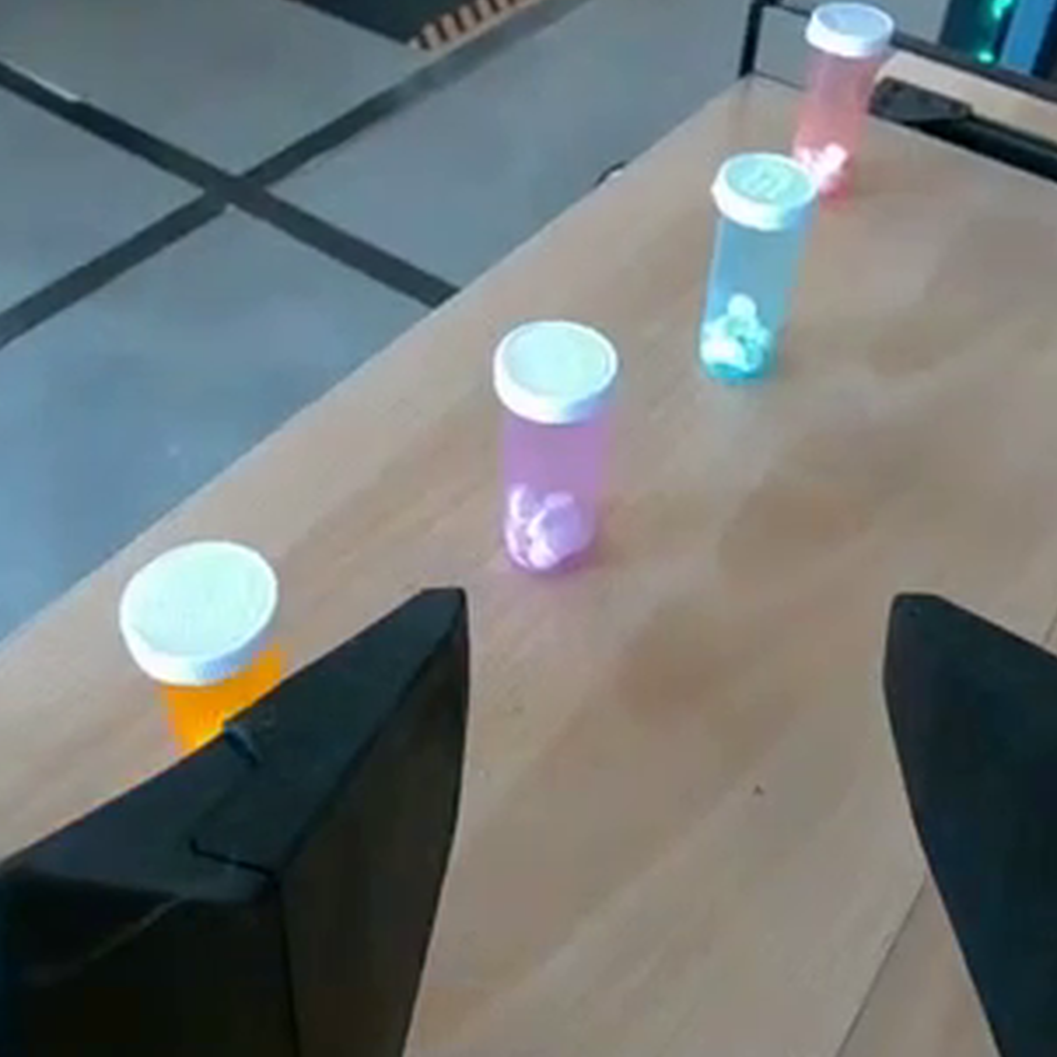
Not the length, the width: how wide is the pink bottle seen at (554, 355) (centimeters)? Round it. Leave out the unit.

2

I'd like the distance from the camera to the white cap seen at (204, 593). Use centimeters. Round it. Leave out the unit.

20

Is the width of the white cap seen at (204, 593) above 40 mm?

no

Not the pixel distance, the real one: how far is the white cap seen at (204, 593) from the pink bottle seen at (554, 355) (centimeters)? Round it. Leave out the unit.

9

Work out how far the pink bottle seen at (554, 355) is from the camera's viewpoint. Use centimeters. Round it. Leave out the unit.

25

